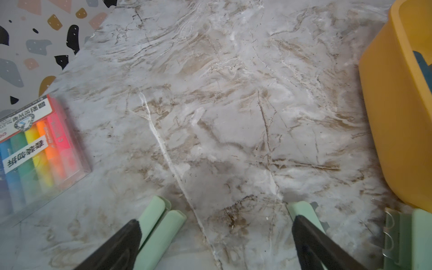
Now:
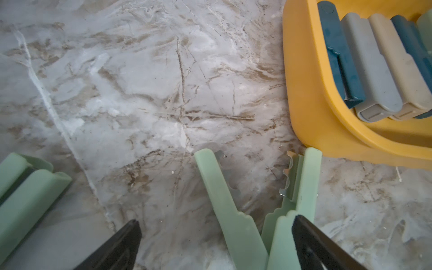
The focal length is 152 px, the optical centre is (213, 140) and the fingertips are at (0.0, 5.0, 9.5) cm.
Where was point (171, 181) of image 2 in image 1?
[266, 227]
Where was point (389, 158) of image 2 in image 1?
out of view
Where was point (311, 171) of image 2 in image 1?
[424, 237]
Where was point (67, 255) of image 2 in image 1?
out of view
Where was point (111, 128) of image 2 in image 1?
[211, 172]
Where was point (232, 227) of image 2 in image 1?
out of view
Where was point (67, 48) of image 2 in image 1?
[173, 104]
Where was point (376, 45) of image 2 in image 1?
out of view
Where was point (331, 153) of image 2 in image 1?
out of view
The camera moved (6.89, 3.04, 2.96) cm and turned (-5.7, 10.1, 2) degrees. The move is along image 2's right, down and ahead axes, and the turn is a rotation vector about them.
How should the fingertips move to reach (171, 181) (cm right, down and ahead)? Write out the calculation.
Match in image 1: (266, 227)
Lens distortion: small
With the camera's turn undone = (266, 227) rotated by (5.7, -10.1, -2) degrees = (238, 203)
Shift in x = 238 − 171 = 67 px
Pixels from centre = 238 − 213 = 25 px
Depth = (focal length × move right − pixels from centre × move ahead) / shift = (152 × 6.89 − 25 × 2.96) / 67 = (1047.28 − 74) / 67 = 973.28 / 67 = 14.5 cm
Right of the camera ≈ -4.0 cm
Down from the camera ≈ 3.7 cm
From the fingertips = (right, down, depth) − fingertips = (-4.0, 3.7, 14.5) − (0.0, 5.0, 9.5) = (-4.0, -1.3, 5.0) cm
Between the fingers? no
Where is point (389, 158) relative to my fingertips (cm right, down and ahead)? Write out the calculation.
Match in image 1: out of view, so can't triangulate
Depth ≈ 12.1 cm
Right of the camera ≈ 14.1 cm
Down from the camera ≈ 1.3 cm
From the fingertips = (right, down, depth) − fingertips = (14.1, 1.3, 12.1) − (0.0, 5.0, 9.5) = (14.1, -3.7, 2.6) cm
Between the fingers? no
